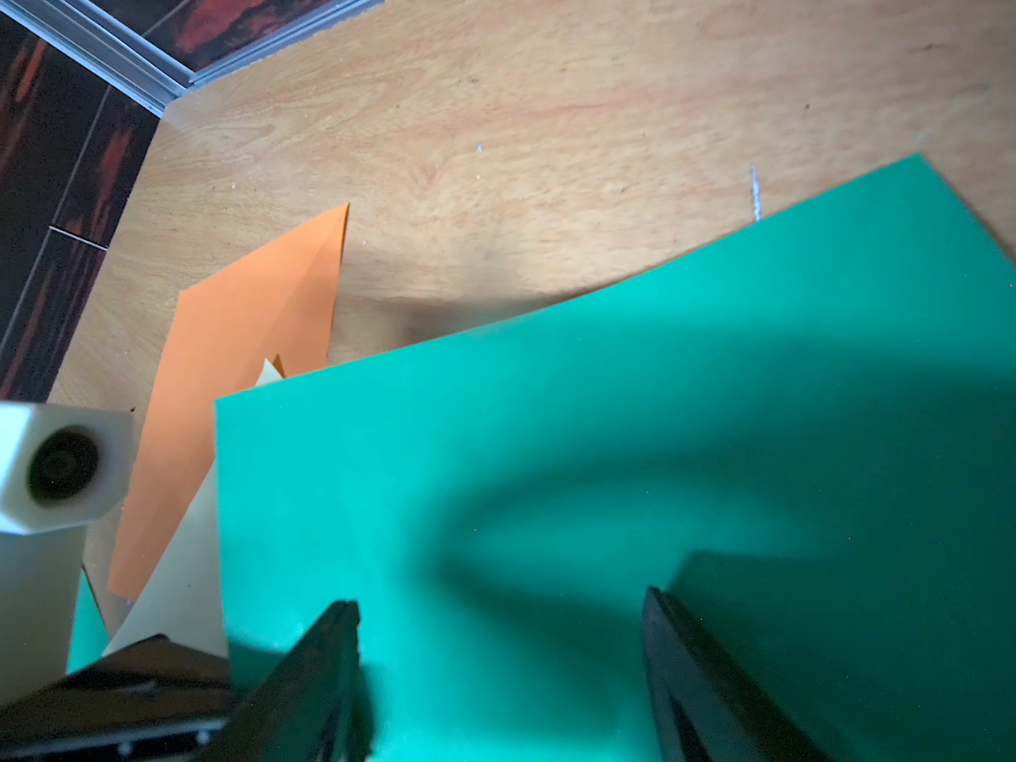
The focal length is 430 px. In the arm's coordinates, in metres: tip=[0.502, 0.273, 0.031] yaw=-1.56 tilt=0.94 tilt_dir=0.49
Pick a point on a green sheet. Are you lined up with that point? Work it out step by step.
Green sheet: pixel (790, 430)
Going straight down, the gripper lands at: (527, 611)
Error right in the image ≈ 0.062 m
Error up in the image ≈ 0.036 m
Image right, in the arm's axes = (cos(yaw), sin(yaw)) = (cos(-1.56), sin(-1.56)) = (0.011, -1.000)
Image up, in the arm's axes = (-sin(yaw), cos(yaw)) = (1.000, 0.011)
Move = error right × image right + error up × image up = 0.062 × (0.011, -1.000) + 0.036 × (1.000, 0.011) = (0.037, -0.062) m
Goal = tip + move = (0.502, 0.273) + (0.037, -0.062) = (0.539, 0.211) m
Distance to move = √(0.037² + (-0.062)²) = 0.072 m
Lined up (within 0.02 m)? 0.072 ≥ 0.02, so no
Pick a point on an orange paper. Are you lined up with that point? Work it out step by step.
Orange paper: pixel (256, 313)
Going straight down, the gripper lands at: (527, 611)
Error right in the image ≈ -0.173 m
Error up in the image ≈ 0.127 m
Image right, in the arm's axes = (cos(yaw), sin(yaw)) = (cos(-1.56), sin(-1.56)) = (0.011, -1.000)
Image up, in the arm's axes = (-sin(yaw), cos(yaw)) = (1.000, 0.011)
Move = error right × image right + error up × image up = -0.173 × (0.011, -1.000) + 0.127 × (1.000, 0.011) = (0.125, 0.174) m
Goal = tip + move = (0.502, 0.273) + (0.125, 0.174) = (0.627, 0.447) m
Distance to move = √(0.125² + 0.174²) = 0.214 m
Lined up (within 0.02 m)? 0.214 ≥ 0.02, so no
